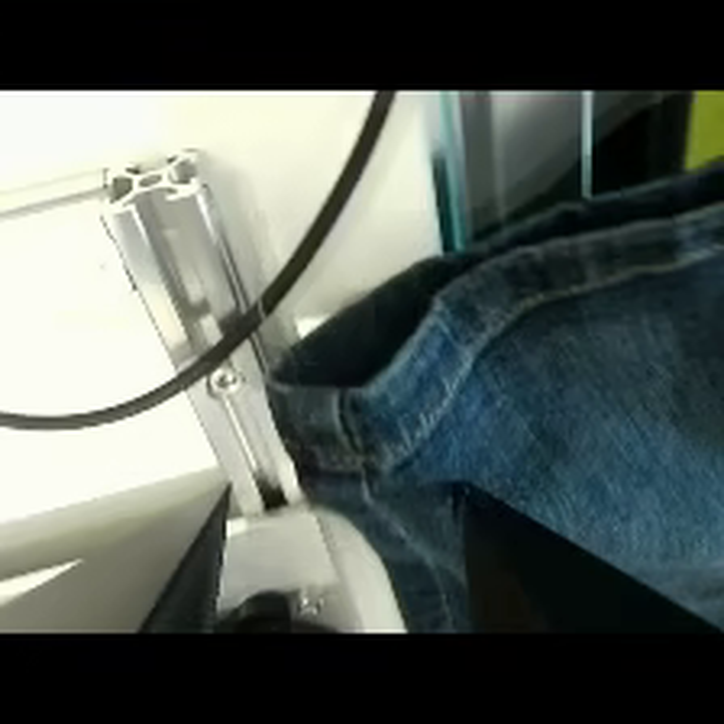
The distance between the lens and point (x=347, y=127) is 176mm.
